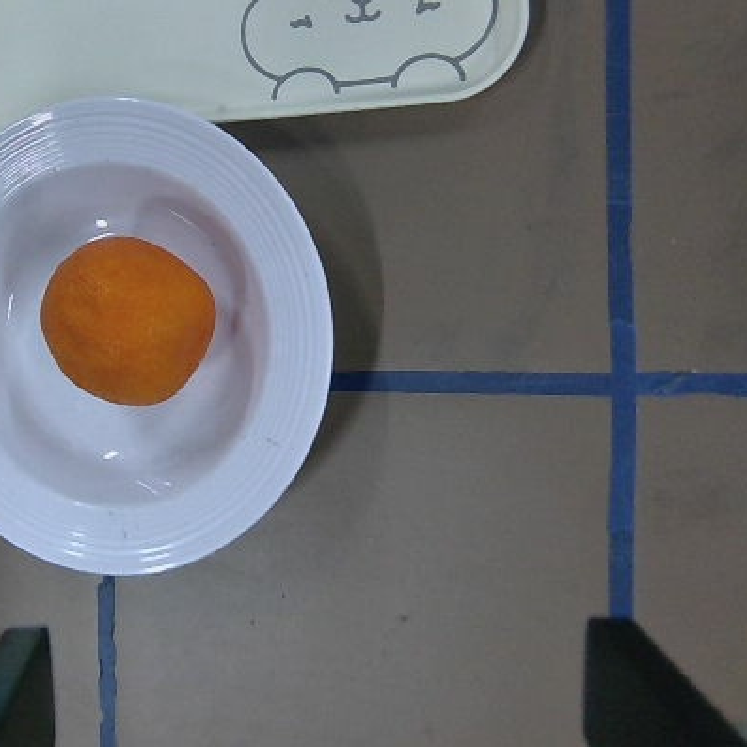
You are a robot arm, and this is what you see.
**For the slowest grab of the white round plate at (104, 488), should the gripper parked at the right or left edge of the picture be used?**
right

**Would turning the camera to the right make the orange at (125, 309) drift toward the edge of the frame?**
yes

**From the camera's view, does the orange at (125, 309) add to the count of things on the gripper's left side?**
yes

